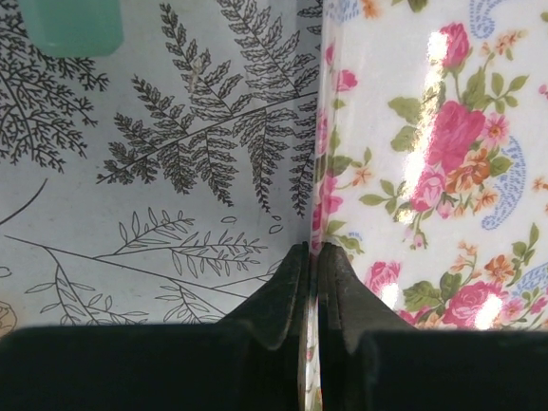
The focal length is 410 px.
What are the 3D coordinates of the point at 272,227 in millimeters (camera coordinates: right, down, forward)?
(0, 8, 146)

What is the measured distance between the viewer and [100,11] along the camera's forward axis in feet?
0.31

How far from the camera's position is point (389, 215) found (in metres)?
0.15

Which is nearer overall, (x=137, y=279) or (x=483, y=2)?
(x=483, y=2)

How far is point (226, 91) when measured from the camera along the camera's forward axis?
12.4 cm

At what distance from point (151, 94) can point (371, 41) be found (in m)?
0.07

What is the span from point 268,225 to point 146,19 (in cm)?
7.3

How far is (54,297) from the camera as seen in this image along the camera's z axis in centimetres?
14.3

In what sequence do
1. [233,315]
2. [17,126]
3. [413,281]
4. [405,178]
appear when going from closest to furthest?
[233,315]
[17,126]
[405,178]
[413,281]

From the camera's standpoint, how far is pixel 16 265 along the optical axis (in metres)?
0.14

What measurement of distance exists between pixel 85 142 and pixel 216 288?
0.07m

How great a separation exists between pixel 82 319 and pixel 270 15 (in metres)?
0.12

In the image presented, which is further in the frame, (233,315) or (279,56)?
(279,56)

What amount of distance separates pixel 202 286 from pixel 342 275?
0.213 ft

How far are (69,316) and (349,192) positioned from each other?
0.10 meters

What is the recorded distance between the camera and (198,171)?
5.24 inches

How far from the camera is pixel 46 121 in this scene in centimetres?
12.0

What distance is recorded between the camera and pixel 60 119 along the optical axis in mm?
120

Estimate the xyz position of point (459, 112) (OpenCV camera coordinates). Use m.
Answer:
(0.065, -0.033, 0.137)

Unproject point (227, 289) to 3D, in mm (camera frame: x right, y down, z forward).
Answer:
(-17, 31, 154)

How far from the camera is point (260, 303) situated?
3.50 inches

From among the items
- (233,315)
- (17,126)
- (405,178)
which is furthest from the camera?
(405,178)

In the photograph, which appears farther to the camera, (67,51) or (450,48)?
(450,48)
